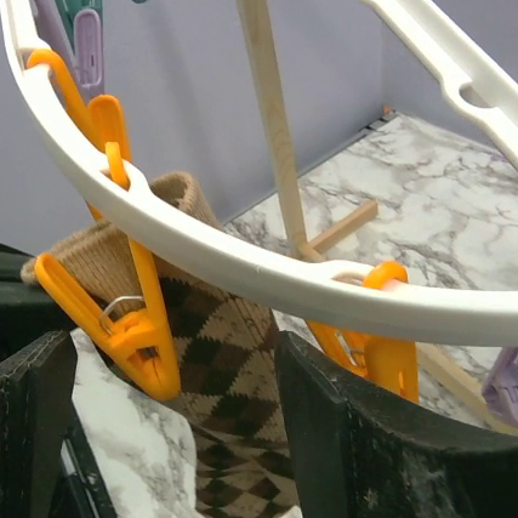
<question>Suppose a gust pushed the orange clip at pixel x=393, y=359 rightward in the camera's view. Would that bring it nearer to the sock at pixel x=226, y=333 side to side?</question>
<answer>no</answer>
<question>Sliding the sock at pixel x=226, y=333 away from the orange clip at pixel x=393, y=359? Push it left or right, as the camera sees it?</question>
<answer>left</answer>
